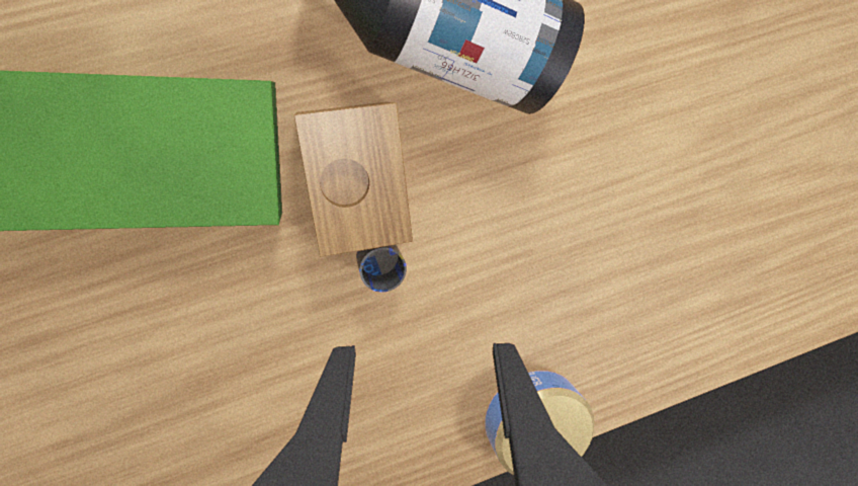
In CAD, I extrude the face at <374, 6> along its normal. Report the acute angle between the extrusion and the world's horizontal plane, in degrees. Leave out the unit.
44
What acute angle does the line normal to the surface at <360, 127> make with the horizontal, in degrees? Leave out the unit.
90
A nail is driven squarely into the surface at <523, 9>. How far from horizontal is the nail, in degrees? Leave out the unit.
72
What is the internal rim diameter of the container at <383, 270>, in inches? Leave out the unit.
1.1
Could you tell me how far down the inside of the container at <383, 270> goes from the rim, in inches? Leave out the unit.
1.1
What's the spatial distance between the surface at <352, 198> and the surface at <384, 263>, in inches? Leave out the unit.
2.7
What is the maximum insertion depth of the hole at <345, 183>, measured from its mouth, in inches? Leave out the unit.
0.3
